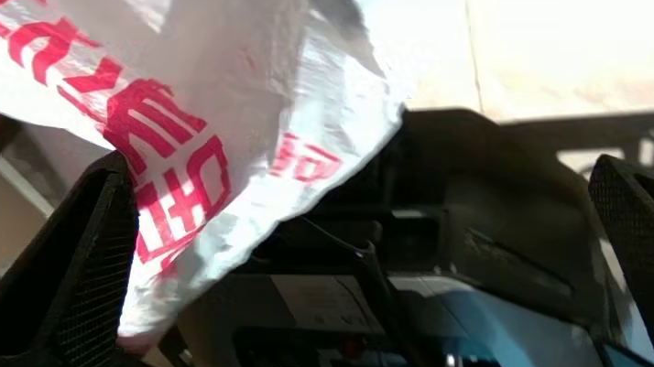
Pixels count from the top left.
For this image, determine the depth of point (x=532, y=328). 51.8 cm.
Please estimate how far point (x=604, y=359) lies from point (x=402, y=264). 23.0 cm.
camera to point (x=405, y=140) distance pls 69.4 cm.
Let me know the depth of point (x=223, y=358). 68.7 cm.
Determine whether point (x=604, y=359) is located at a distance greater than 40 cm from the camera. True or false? True.
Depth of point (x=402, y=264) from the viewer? 49.5 cm.
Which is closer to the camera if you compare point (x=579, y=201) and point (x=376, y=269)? Point (x=376, y=269).
